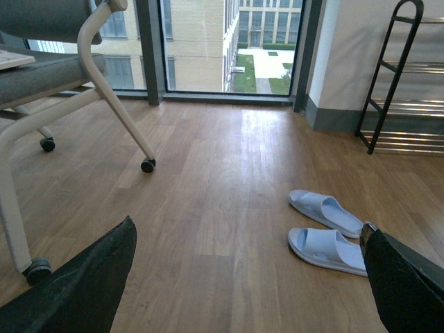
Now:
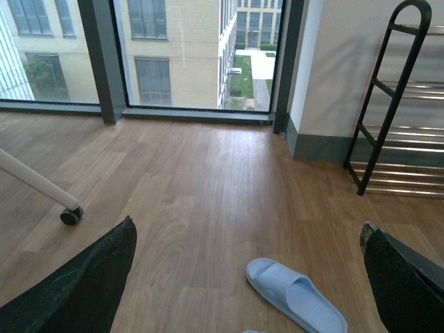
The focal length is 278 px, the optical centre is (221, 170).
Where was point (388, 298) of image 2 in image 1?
on the gripper
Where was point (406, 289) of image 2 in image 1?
on the gripper
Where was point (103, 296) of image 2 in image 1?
on the gripper
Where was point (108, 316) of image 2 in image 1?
on the gripper
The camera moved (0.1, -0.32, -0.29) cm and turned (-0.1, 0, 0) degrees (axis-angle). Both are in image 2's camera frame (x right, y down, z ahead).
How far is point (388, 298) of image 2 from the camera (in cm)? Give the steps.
Same point in image 1: it moves with the camera, so can't triangulate
Depth ≈ 8.3 cm
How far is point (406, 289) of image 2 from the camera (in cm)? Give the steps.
Same point in image 1: it moves with the camera, so can't triangulate
Depth ≈ 7.6 cm
